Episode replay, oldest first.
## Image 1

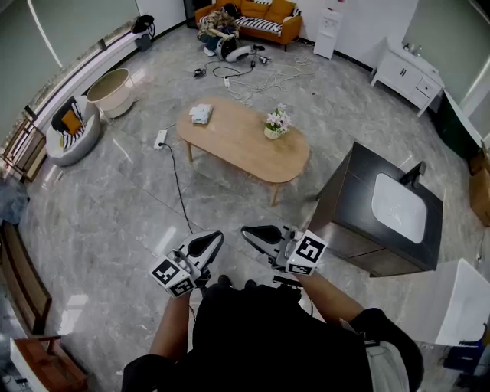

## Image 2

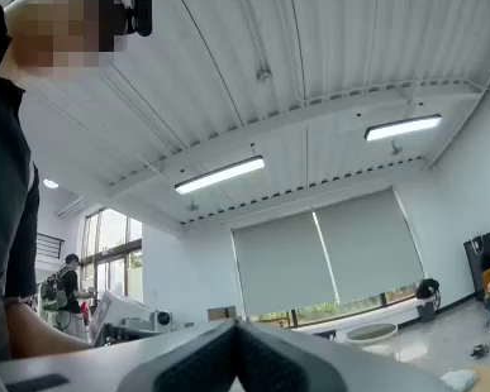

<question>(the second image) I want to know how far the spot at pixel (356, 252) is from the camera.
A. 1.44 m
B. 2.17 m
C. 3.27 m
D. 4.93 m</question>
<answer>C</answer>
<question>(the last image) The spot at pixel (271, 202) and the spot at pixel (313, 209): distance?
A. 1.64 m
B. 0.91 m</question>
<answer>B</answer>
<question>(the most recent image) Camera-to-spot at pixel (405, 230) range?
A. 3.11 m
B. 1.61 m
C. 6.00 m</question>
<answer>A</answer>
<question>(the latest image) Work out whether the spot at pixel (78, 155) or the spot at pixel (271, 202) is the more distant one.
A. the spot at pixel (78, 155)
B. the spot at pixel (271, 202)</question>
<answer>B</answer>
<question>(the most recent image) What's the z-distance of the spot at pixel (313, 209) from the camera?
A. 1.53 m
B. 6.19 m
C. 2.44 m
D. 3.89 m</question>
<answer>D</answer>
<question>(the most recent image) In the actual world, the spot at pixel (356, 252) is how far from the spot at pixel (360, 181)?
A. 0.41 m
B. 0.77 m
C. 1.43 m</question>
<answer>C</answer>
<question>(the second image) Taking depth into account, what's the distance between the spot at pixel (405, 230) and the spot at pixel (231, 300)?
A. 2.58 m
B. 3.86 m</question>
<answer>B</answer>
